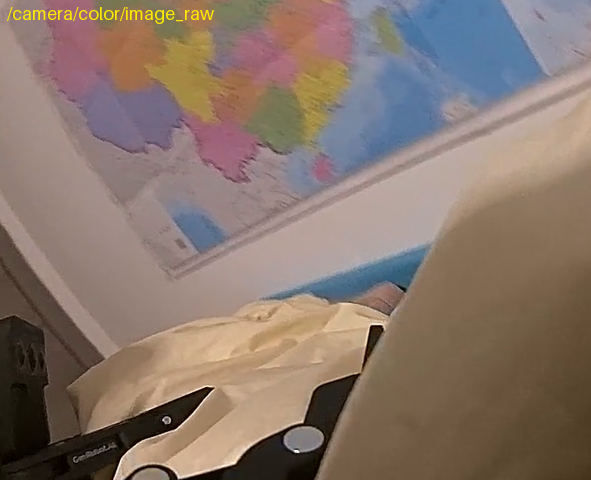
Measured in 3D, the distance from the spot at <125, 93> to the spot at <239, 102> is 22.2 cm.
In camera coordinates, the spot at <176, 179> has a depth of 73.5 cm.
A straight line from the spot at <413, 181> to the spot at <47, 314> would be 131.2 cm long.
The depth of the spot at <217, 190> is 69.4 cm.
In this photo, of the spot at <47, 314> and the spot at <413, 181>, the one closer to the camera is the spot at <413, 181>.
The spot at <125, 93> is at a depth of 67.9 cm.
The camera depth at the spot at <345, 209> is 58.2 cm.
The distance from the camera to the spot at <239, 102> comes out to 56.8 cm.
